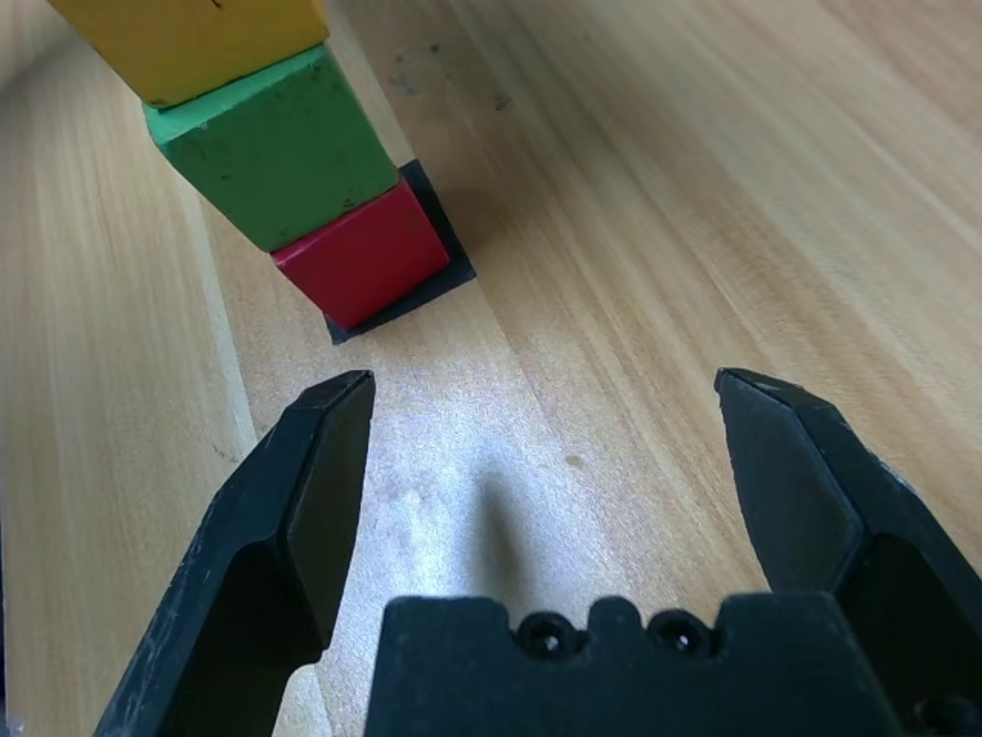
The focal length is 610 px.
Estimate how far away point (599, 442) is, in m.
0.16
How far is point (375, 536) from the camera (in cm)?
16.0
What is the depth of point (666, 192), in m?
0.18
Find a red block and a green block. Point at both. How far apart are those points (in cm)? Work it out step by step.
Red block: pixel (365, 260), depth ≈ 16.7 cm
Green block: pixel (278, 152), depth ≈ 13.0 cm
Gap in the image plane ≈ 2.1 cm
Depth gap = 16.7 - 13.0 = 3.7 cm
Total distance = sqrt(gap in the image plane^2 + depth gap^2) = sqrt(2.1^2 + 3.7^2) = 4.3 cm
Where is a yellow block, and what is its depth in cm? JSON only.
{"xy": [209, 39], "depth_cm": 11.3}
